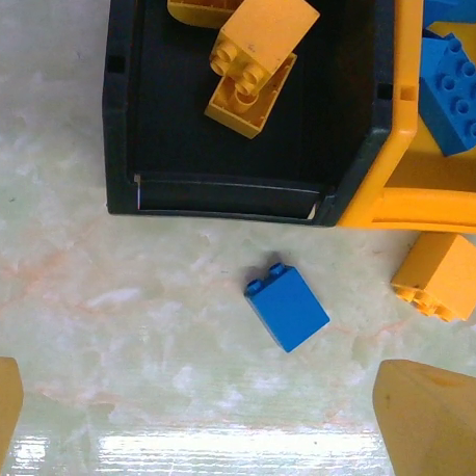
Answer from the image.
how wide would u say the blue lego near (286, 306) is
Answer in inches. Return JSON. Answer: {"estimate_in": 1.3}
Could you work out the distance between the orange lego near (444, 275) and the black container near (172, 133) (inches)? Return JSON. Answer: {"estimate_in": 6.8}
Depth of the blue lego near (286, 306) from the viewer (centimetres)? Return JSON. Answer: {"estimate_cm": 23.0}
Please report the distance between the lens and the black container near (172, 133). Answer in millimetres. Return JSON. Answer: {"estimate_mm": 235}
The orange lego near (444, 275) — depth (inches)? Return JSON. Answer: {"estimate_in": 8.9}
